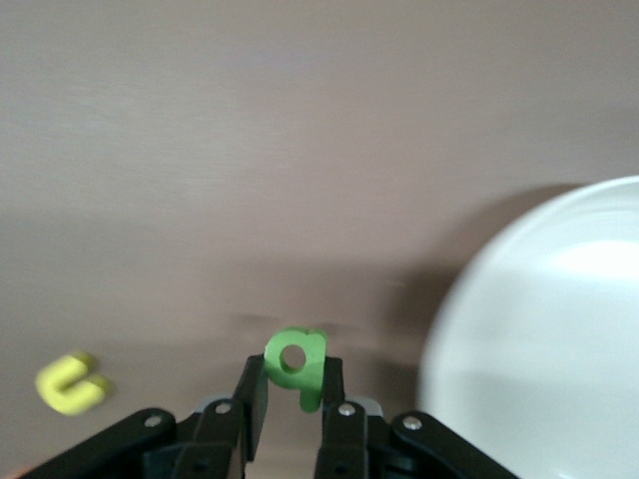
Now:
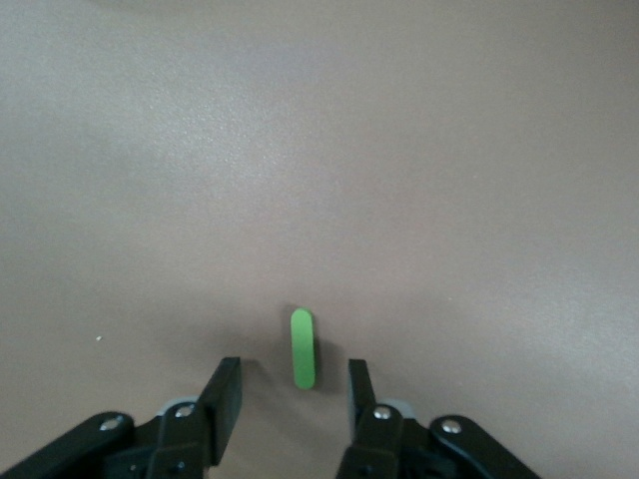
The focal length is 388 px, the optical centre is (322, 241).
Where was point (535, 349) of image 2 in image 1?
[341, 115]
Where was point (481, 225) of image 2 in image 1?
[253, 20]
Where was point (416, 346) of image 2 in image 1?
[236, 150]
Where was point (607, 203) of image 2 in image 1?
out of view
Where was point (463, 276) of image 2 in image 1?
[254, 73]
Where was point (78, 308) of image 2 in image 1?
out of view
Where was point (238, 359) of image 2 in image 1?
on the gripper
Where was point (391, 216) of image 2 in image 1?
[170, 41]
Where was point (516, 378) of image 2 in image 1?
[334, 147]
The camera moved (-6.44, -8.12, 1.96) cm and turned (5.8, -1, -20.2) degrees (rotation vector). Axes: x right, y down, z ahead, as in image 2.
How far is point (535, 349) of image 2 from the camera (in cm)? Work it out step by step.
Same point in image 1: (341, 115)
Lens distortion: small
Corrected for the turn = (341, 115) rotated by (-5.8, 1, 20.2) degrees = (382, 171)
Parallax in y = 171 - 349 = -178 px
Pixels from centre = 171 - 241 = -70 px
Depth = (focal length · move down - pixels from centre · move ahead) / parallax = (388 · (-8.12) - (-70) · 1.96) / (-178) = (-3150.56 - (-137.2)) / (-178) = -3013.36 / (-178) = 16.9 cm
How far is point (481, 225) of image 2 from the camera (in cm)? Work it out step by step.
Same point in image 1: (253, 20)
Lens distortion: small
Corrected for the turn = (253, 20) rotated by (-5.8, 1, 20.2) degrees = (333, 61)
Parallax in y = 61 - 225 = -164 px
Pixels from centre = 61 - 241 = -180 px
Depth = (focal length · move down - pixels from centre · move ahead) / parallax = (388 · (-8.12) - (-180) · 1.96) / (-164) = (-3150.56 - (-352.8)) / (-164) = -2797.76 / (-164) = 17.1 cm
